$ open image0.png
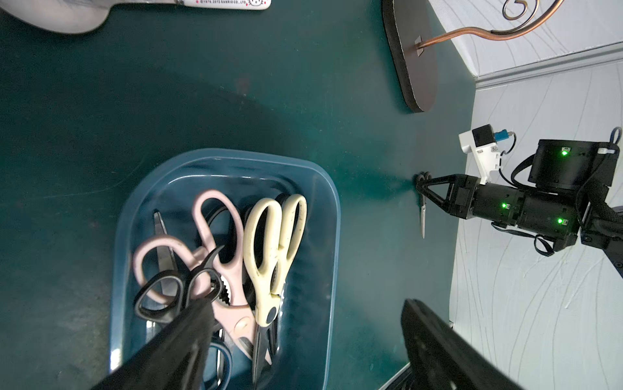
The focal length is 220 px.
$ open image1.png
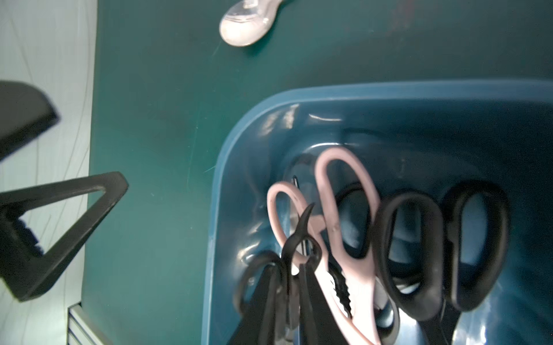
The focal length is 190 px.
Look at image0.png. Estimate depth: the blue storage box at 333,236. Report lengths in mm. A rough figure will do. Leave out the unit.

207

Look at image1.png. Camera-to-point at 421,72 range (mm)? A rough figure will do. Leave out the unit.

121

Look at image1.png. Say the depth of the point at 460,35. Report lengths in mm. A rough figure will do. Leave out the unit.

113

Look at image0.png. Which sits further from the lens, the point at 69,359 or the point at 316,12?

point at 316,12

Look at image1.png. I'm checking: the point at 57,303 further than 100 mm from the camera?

Yes

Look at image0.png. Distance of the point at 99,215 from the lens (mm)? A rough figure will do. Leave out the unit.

148

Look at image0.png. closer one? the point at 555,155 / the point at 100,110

point at 100,110

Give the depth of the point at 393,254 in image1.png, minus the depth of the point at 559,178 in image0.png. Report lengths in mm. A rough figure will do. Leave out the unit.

-154

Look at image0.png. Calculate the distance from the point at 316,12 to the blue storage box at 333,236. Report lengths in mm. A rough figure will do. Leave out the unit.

238

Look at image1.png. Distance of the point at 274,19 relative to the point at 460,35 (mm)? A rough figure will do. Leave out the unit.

129

